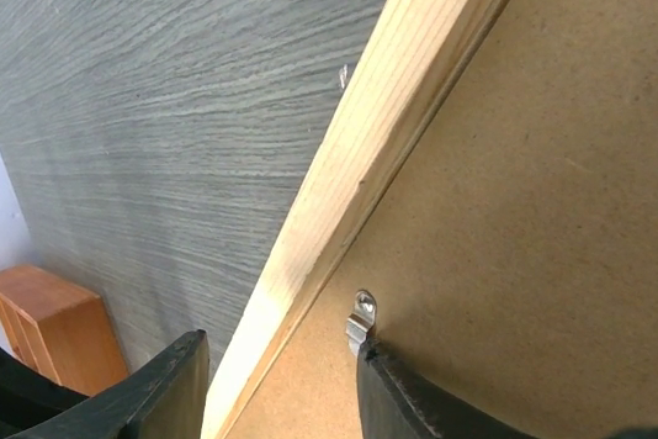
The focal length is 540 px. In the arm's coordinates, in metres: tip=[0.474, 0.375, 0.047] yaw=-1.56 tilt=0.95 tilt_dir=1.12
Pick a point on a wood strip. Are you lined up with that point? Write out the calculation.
Wood strip: pixel (438, 17)
Going straight down, the gripper lands at: (337, 320)
Offset right in the picture: about 0.034 m
Offset up in the picture: about 0.084 m
Picture right, in the arm's axes = (cos(yaw), sin(yaw)) = (cos(-1.56), sin(-1.56)) = (0.011, -1.000)
Picture up, in the arm's axes = (-sin(yaw), cos(yaw)) = (1.000, 0.011)
Move = offset right * picture right + offset up * picture up = 0.034 * (0.011, -1.000) + 0.084 * (1.000, 0.011) = (0.084, -0.033) m
New position = tip + move = (0.474, 0.375) + (0.084, -0.033) = (0.558, 0.342) m
Length of the move = sqrt(0.084^2 + (-0.033)^2) = 0.090 m
Lined up (within 0.02 m)? 0.090 >= 0.02, so no
